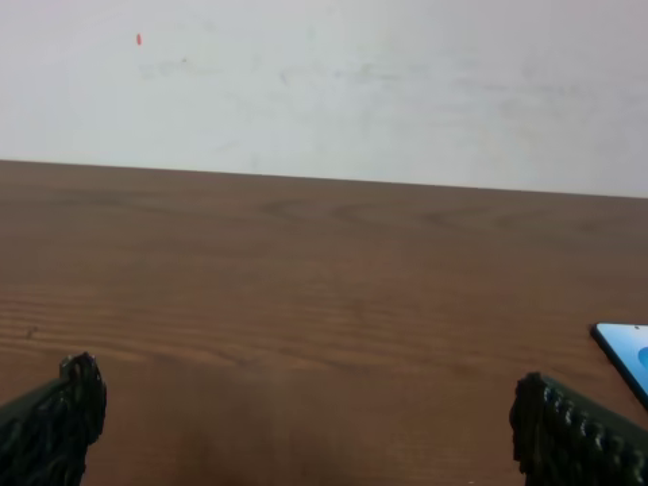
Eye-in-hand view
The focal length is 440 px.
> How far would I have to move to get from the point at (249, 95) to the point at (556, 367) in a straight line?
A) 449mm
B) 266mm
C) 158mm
A
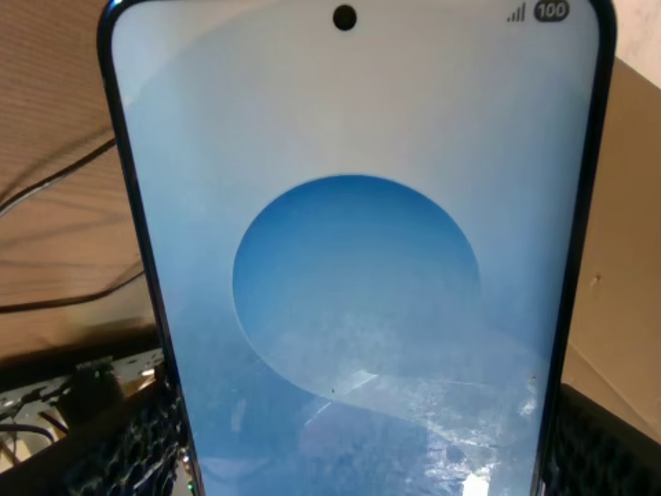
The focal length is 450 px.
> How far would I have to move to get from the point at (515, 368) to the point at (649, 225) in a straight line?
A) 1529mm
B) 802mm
B
